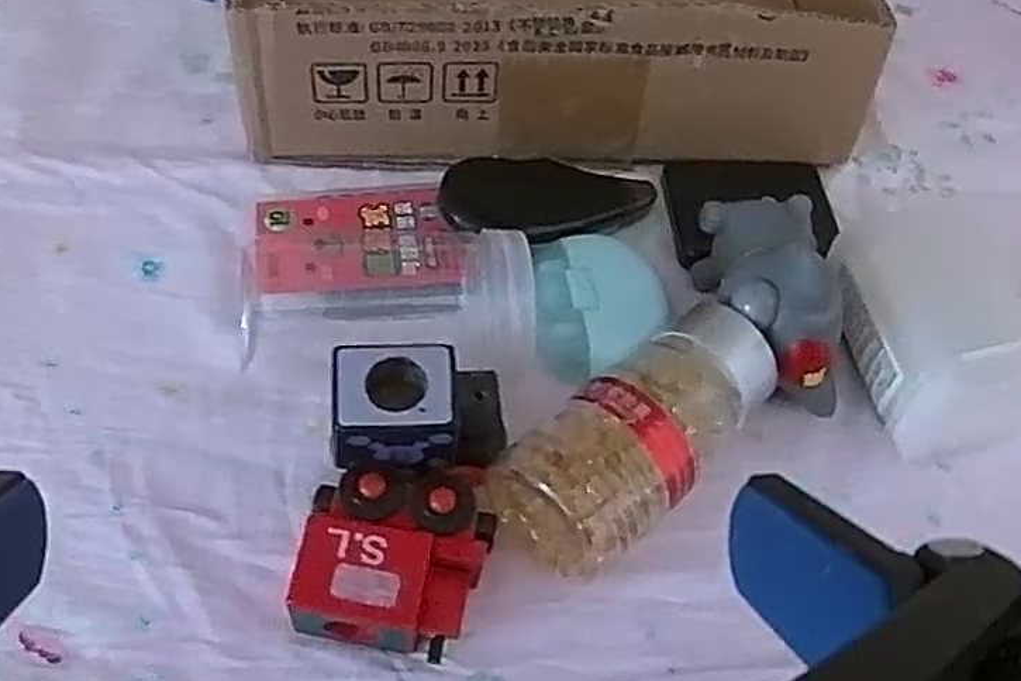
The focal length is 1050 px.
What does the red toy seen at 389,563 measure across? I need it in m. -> 0.051 m
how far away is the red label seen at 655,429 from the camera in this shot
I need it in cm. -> 28.5 cm
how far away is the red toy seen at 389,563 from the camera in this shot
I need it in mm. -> 276 mm
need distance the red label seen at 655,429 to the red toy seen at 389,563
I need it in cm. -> 8.3 cm
